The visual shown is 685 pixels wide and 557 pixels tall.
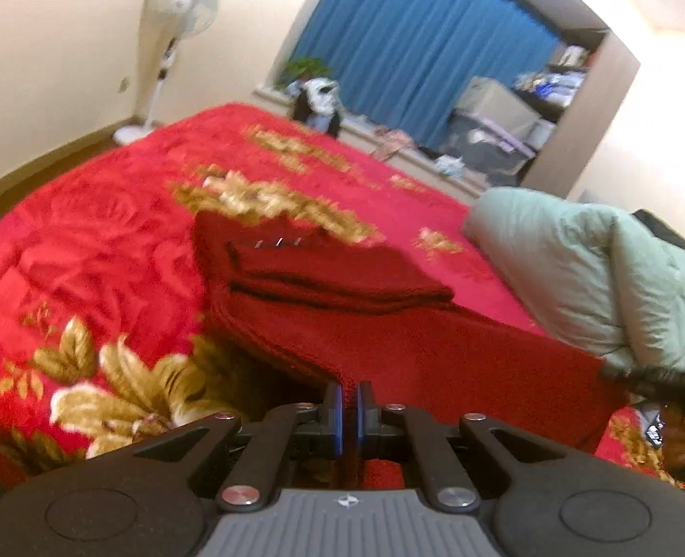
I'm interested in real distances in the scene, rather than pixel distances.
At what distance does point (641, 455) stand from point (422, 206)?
120.2 centimetres

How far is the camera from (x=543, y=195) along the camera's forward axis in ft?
3.961

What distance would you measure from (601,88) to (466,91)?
42.93 inches

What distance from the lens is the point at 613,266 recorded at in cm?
88.8

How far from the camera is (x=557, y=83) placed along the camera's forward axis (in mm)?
2178

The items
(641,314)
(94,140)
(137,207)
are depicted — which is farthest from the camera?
(94,140)

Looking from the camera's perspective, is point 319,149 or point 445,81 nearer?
point 319,149

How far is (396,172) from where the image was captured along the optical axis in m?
1.783

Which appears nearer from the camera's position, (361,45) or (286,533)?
(286,533)

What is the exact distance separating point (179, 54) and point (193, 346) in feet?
7.001

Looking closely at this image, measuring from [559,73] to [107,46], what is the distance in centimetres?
308.6

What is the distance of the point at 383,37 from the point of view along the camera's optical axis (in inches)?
93.34

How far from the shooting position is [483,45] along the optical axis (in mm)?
2356

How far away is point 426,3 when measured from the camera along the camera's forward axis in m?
2.208

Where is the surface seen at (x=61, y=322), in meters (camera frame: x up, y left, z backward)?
(-0.042, 0.308, -0.313)

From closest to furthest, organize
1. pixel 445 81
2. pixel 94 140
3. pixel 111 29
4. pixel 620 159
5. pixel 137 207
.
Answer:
pixel 137 207 → pixel 111 29 → pixel 94 140 → pixel 620 159 → pixel 445 81

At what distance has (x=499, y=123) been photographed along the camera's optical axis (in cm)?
235.4

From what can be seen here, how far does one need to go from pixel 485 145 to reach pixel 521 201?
1.275 m

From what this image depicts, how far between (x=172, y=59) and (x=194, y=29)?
0.230m

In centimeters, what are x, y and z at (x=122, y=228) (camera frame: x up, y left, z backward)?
(8.1, 33.6, -48.4)

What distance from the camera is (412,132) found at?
2755 mm

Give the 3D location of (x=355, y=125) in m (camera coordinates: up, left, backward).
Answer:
(0.998, -0.079, -2.251)

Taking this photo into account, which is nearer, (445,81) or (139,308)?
(139,308)
